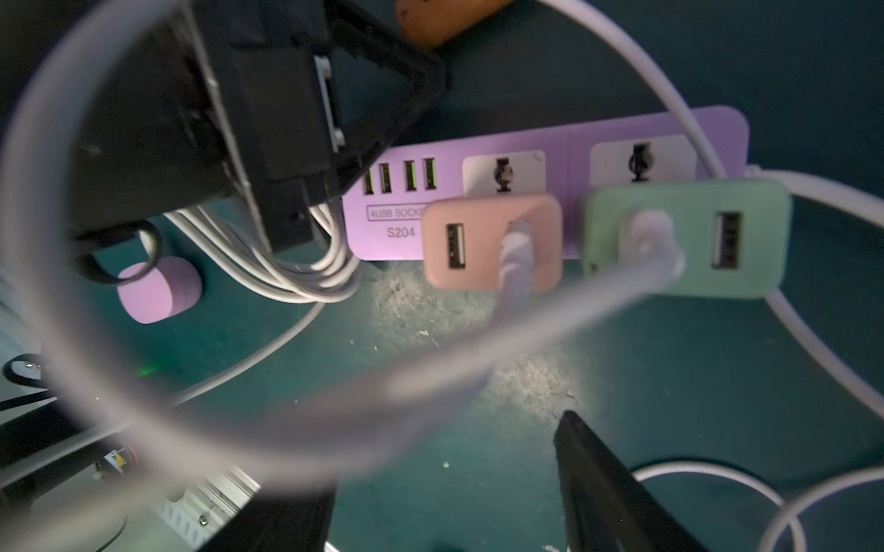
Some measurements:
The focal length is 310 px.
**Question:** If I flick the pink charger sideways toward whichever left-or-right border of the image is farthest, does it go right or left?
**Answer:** right

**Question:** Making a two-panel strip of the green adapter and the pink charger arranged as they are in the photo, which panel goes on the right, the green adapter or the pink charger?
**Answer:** the green adapter

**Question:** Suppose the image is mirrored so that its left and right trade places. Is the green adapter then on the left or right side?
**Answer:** left

